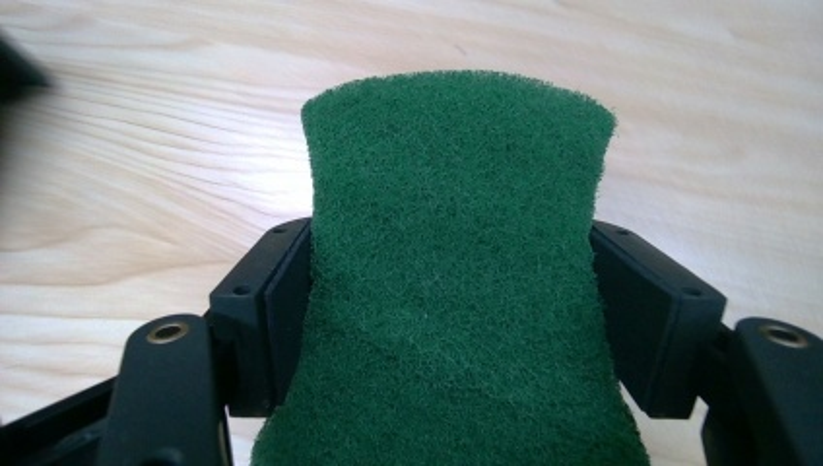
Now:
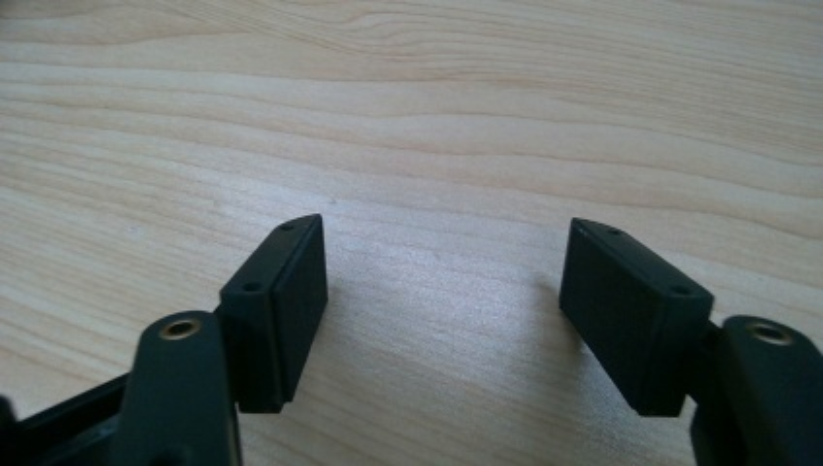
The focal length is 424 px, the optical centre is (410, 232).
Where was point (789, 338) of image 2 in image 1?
on the gripper
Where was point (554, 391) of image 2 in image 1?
out of view
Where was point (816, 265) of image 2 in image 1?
out of view
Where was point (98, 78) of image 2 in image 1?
[88, 333]
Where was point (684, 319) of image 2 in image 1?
on the gripper
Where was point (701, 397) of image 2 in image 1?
on the gripper
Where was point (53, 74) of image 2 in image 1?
[47, 329]
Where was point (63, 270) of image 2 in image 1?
out of view
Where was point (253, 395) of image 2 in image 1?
on the gripper
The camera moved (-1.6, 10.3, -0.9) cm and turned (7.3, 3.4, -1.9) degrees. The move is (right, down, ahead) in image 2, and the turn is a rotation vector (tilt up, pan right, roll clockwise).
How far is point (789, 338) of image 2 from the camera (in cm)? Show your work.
Match in image 1: it moves with the camera, so can't triangulate
Estimated depth ≈ 6.0 cm
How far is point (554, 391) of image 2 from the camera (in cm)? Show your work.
Match in image 1: out of view, so can't triangulate
Estimated depth ≈ 9.9 cm
